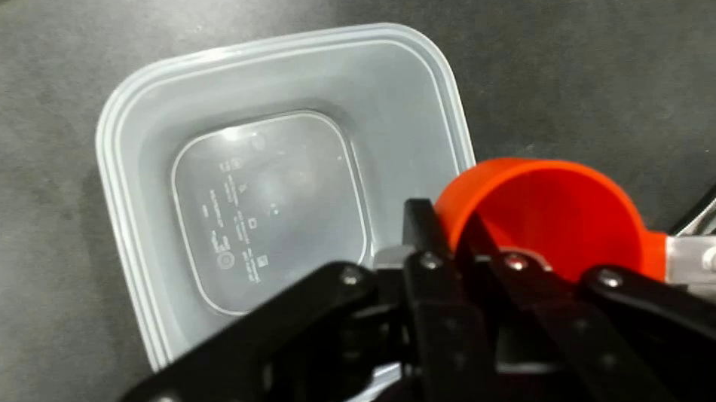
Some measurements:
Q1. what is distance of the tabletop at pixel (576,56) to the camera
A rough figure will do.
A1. 424 millimetres.

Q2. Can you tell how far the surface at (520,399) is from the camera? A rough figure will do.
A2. 89 millimetres.

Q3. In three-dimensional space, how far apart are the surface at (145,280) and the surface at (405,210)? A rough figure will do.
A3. 121 millimetres.

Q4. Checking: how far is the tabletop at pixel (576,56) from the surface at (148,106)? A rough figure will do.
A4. 325 millimetres.

